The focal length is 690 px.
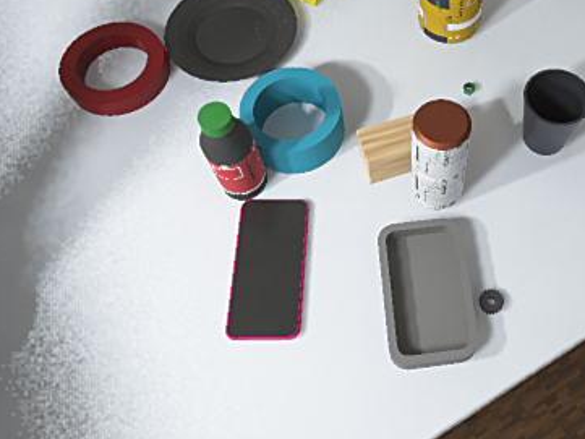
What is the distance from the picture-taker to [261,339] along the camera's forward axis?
0.67 meters

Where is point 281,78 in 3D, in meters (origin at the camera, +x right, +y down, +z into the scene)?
(-0.012, -0.149, 0.732)

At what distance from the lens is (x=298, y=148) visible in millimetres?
695

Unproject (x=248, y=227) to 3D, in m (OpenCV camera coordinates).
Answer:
(-0.042, 0.007, 0.712)

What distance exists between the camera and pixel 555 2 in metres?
0.78

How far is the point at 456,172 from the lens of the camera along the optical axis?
624mm

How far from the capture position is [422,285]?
2.179ft

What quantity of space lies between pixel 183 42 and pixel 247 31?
0.07 m

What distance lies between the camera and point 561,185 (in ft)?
2.25

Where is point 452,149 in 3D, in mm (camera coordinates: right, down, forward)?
(137, -60, 579)

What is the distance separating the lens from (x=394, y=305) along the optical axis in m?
0.66

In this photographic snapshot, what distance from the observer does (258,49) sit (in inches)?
31.76

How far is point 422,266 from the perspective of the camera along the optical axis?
67.2 centimetres
